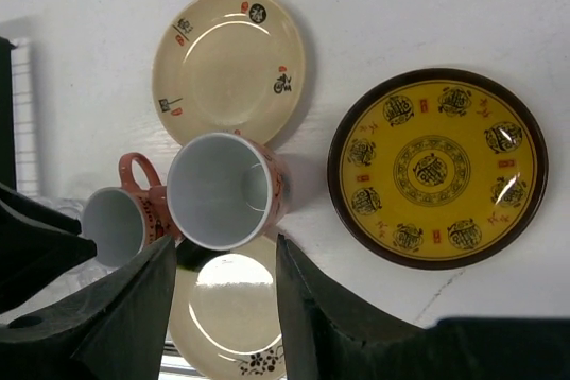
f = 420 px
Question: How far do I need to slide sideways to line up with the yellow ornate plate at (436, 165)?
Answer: right: 15.9 centimetres

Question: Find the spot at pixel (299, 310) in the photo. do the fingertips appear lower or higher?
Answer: higher

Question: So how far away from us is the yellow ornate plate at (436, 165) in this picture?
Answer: 32.4 centimetres

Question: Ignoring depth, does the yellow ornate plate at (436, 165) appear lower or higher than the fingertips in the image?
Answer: higher

